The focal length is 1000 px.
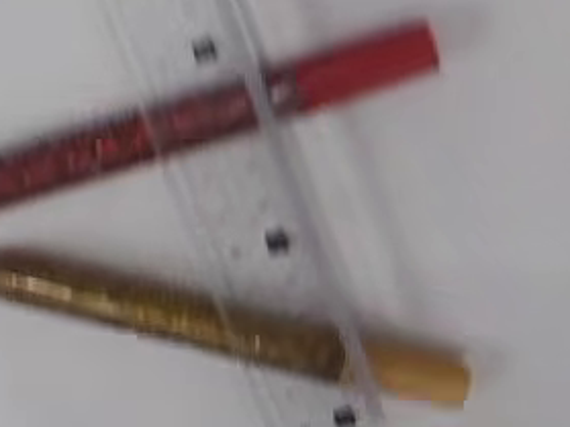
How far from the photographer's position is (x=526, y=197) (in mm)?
252

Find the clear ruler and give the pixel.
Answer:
(229, 150)

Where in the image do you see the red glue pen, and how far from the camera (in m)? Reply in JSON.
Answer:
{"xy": [188, 119], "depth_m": 0.241}

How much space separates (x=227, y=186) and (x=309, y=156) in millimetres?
23

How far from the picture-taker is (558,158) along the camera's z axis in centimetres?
25.0

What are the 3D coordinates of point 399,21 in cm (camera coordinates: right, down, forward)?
(2.7, -4.6, 24.5)

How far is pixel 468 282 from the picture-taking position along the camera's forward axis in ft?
0.846

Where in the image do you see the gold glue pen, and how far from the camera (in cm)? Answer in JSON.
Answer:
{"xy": [209, 321], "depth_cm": 25.0}

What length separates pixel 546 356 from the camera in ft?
0.855

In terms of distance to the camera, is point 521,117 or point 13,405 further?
point 13,405

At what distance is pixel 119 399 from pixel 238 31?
104mm

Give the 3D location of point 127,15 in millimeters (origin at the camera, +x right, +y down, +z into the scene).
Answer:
(-38, -48, 246)

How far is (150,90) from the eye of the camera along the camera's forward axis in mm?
244

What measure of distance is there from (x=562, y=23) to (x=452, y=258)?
0.206 ft

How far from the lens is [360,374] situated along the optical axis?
0.250 meters

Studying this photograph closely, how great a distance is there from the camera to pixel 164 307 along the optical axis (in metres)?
0.250

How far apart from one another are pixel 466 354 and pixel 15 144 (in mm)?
128

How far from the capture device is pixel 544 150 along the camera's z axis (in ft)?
0.820

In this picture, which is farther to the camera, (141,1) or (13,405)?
(13,405)
